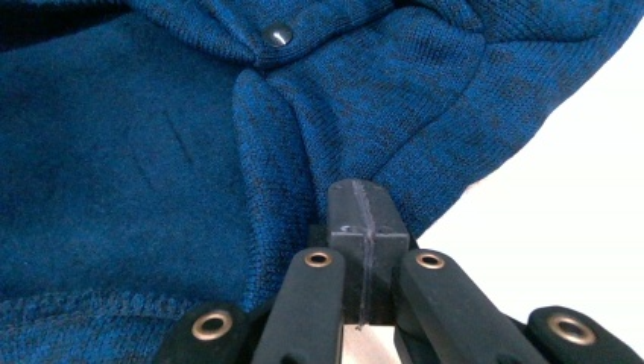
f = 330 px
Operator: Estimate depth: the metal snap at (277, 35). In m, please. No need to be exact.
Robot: Approximately 0.12 m.
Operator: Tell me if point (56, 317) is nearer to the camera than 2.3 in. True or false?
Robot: false
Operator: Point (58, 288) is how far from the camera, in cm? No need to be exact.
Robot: Approximately 9 cm.
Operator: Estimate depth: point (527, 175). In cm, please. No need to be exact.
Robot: The depth is 12 cm.
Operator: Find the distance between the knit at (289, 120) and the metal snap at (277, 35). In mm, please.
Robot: 34 mm or so.
